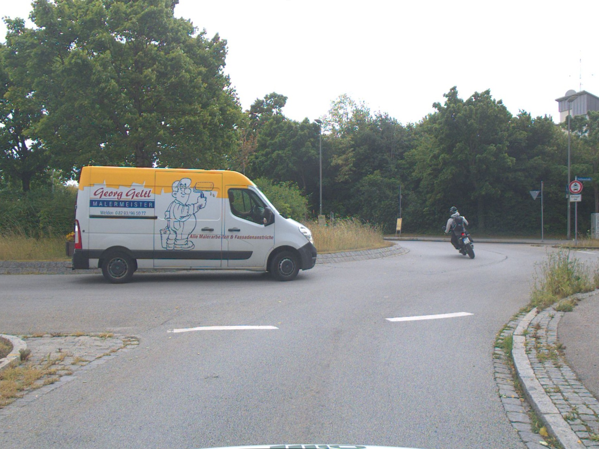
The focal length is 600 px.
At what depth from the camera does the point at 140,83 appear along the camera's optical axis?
19970mm

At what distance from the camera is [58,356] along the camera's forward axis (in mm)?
6477

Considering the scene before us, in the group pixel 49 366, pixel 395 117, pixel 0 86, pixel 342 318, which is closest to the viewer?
pixel 49 366

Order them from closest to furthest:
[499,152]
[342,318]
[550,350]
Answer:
[550,350] < [342,318] < [499,152]

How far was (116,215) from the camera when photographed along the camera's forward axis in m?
13.0

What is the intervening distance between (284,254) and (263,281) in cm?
76

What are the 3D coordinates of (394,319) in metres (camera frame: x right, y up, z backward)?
(1.39, -1.34, -8.96)

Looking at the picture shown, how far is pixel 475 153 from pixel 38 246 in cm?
2852

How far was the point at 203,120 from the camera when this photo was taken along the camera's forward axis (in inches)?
712

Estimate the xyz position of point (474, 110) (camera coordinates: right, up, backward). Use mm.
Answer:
(12049, 7469, -41768)

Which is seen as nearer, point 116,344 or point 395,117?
point 116,344

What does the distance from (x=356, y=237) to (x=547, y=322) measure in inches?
505

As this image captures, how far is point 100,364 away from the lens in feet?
20.8

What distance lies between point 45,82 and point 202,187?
7401mm

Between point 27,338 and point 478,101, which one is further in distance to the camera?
point 478,101

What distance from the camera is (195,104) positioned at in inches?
711

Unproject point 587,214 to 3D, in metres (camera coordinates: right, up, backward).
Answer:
(19.61, 0.65, -41.65)

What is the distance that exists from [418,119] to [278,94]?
1701 centimetres

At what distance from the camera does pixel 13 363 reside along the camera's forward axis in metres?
5.99

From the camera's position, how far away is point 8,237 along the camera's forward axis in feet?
61.1

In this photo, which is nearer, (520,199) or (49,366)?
(49,366)

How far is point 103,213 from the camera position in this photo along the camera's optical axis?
1294 cm

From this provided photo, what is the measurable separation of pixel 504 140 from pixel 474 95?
3.73m
